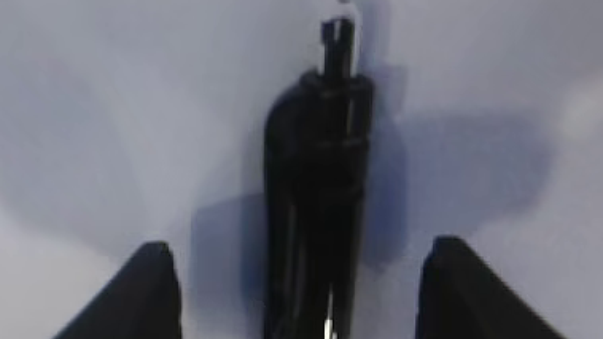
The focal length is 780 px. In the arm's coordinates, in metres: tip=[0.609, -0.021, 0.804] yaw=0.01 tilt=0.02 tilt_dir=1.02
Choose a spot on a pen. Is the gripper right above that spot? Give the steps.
Pen: pixel (315, 226)
Spot straight below the gripper: (294, 263)
Gap right in the image ~ 0.003 m
Gap up in the image ~ 0.007 m
Image right, in the arm's axes = (cos(yaw), sin(yaw)) = (cos(0.01), sin(0.01)) = (1.000, 0.010)
Image up, in the arm's axes = (-sin(yaw), cos(yaw)) = (-0.010, 1.000)
Move = gap right * image right + gap up * image up = 0.003 * (1.000, 0.010) + 0.007 * (-0.010, 1.000) = (0.003, 0.007) m
Goal = tip + move = (0.609, -0.021) + (0.003, 0.007) = (0.612, -0.014) m
Distance to move = sqrt(0.003**2 + 0.007**2) = 0.008 m
Lined up (within 0.02 m)? 0.008 < 0.02, so yes
